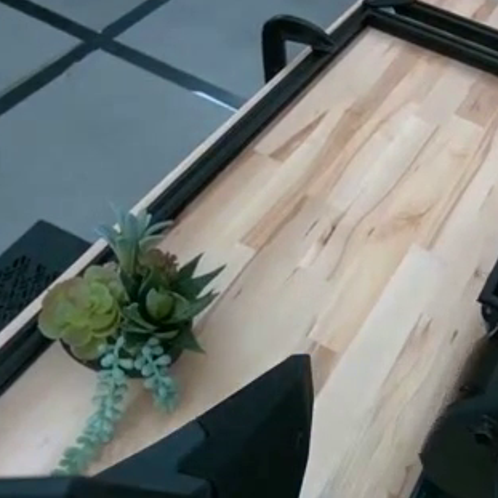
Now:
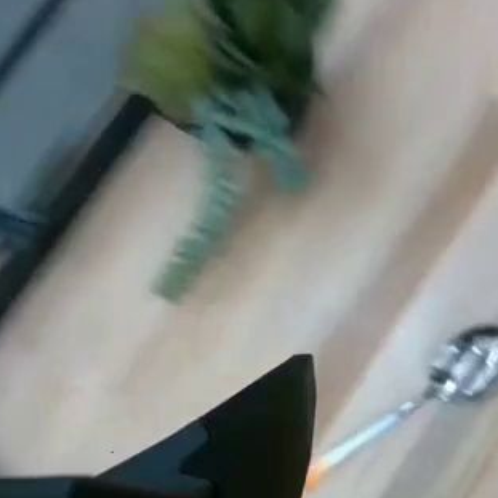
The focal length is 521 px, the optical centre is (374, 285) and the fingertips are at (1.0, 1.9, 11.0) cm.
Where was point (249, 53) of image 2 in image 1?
[150, 321]
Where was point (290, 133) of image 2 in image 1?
[168, 368]
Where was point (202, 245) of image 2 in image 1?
[82, 453]
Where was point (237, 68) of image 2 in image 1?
[139, 330]
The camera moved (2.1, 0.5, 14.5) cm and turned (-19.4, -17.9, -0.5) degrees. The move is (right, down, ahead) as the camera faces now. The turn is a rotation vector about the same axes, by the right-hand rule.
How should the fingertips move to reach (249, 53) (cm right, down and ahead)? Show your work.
In image 1: (150, 321)
Lens distortion: small
With the camera's turn undone = (150, 321) rotated by (19.4, 17.9, 0.5) degrees = (323, 143)
Parallax in y = 143 - 53 = 90 px
Pixels from centre = 143 - 285 = -142 px
Depth = (focal length · move down - pixels from centre · move ahead) / parallax = (521 · 0.5 - (-142) · 14.5) / 90 = (260.5 - (-2059)) / 90 = 2319.5 / 90 = 25.8 cm
Right of the camera ≈ -6.3 cm
Down from the camera ≈ -11.6 cm
Offset = (right, down, depth) - fingertips = (-6.3, -11.6, 25.8) - (1.0, 1.9, 11.0) = (-7.3, -13.5, 14.8) cm
Between the fingers? no
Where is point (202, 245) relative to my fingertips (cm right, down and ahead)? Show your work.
In image 1: (82, 453)
Lens distortion: small
With the camera's turn undone = (82, 453) rotated by (19.4, 17.9, 0.5) degrees = (278, 261)
Parallax in x = 278 - 202 = 76 px
Pixels from centre = 278 - 374 = -96 px
Depth = (focal length · move right - pixels from centre · move ahead) / parallax = (521 · 2.1 - (-96) · 14.5) / 76 = (1094.1 - (-1392)) / 76 = 2486.1 / 76 = 32.7 cm
Right of the camera = (x - centre x) · depth / focal length = (202 - 374) · 32.7 / 521 = -10.8 cm
Down from the camera = (y - centre y) · depth / focal length = (245 - 285) · 32.7 / 521 = -2.5 cm
Offset = (right, down, depth) - fingertips = (-10.8, -2.5, 32.7) - (1.0, 1.9, 11.0) = (-11.8, -4.4, 21.7) cm
Between the fingers? no
